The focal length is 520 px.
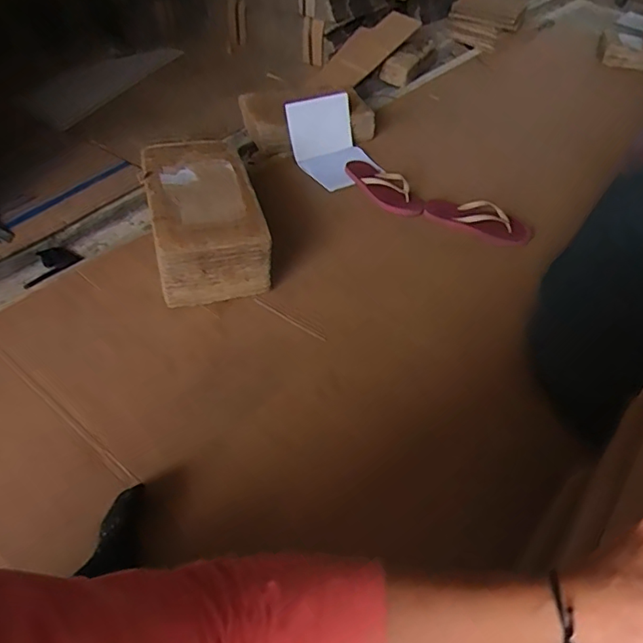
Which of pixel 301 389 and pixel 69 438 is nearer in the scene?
pixel 69 438

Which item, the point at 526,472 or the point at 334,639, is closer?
the point at 334,639

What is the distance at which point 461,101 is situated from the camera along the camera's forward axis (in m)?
1.64

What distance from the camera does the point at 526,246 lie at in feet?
4.04

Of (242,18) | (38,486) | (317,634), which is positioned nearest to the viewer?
(317,634)

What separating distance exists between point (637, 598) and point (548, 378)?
71.0cm

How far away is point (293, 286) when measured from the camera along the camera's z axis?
1.11 meters

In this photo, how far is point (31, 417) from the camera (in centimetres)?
81.3

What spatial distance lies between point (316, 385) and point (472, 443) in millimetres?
294

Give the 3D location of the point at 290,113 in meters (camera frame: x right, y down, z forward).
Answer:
(-0.083, -0.550, 1.371)

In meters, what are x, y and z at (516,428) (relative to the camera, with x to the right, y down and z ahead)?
(0.346, 0.191, 0.924)

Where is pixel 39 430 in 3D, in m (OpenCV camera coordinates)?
(-0.435, 0.169, 0.803)

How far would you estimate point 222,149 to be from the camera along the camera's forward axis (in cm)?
118.0

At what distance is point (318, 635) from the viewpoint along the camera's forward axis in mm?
293

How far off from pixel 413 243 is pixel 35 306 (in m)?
0.81

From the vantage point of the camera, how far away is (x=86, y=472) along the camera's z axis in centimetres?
78.6

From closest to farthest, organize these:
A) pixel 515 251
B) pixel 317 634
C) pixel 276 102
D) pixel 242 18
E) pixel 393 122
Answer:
pixel 317 634
pixel 515 251
pixel 276 102
pixel 393 122
pixel 242 18

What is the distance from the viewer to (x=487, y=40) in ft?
7.06

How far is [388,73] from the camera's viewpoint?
184.0 cm

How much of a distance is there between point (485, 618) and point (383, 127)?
1.54 m

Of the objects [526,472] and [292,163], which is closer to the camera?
[526,472]

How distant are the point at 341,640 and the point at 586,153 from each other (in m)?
1.51

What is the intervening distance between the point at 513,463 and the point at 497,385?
138 mm
